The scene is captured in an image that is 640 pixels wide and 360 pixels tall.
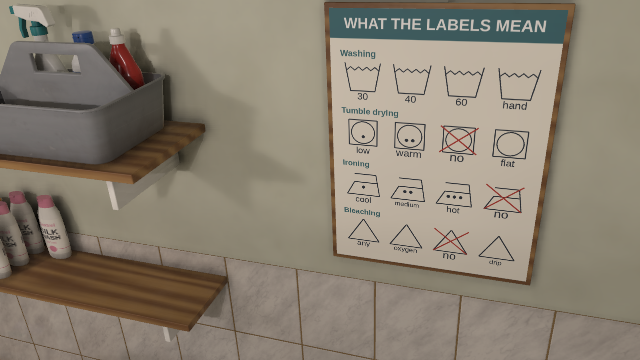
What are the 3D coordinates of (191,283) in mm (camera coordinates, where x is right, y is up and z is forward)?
(-335, -270, 1411)

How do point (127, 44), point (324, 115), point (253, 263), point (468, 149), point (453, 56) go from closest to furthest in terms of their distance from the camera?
point (453, 56)
point (468, 149)
point (324, 115)
point (127, 44)
point (253, 263)

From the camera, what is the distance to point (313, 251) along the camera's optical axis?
4.299 ft

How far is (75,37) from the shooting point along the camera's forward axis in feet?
3.666

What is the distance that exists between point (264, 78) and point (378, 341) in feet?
2.340

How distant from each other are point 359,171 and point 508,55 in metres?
0.379

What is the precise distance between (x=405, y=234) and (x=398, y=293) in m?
0.172

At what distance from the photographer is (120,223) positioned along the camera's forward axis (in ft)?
4.845

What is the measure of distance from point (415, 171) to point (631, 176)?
1.304ft

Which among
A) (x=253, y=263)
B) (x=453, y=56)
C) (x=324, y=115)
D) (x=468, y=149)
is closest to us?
(x=453, y=56)

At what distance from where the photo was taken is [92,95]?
1118 mm

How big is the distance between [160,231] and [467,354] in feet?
2.759

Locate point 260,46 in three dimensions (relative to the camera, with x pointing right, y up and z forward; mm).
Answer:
(-123, 276, 1119)

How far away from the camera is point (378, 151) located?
1.128m

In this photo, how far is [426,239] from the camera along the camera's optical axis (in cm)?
118.5

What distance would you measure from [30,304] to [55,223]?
45.8 cm

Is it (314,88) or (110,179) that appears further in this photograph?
(314,88)

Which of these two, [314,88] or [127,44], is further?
[127,44]

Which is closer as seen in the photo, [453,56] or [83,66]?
[453,56]

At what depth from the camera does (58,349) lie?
1.835 metres

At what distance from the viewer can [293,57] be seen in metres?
1.107

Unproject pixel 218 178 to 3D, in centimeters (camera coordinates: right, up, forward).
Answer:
(-24.5, 0.4, 130.4)

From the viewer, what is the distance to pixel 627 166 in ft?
3.266
